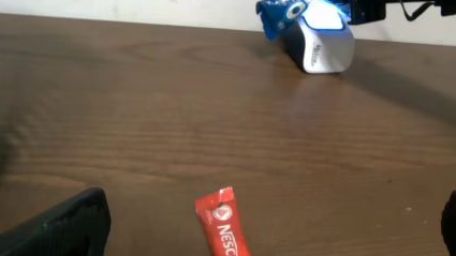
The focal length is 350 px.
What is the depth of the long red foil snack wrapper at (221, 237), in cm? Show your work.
True size ≈ 2.6 cm
Endpoints: (209, 241), (242, 231)
Size in pixels = √((242 - 209)² + (241 - 231)²) = 34 px
Distance from the camera = focal length × true size / size in pixels = 350 × 2.6 / 34 = 26.8 cm
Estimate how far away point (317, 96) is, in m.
0.483
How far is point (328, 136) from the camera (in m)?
0.411
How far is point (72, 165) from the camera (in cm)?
30.8
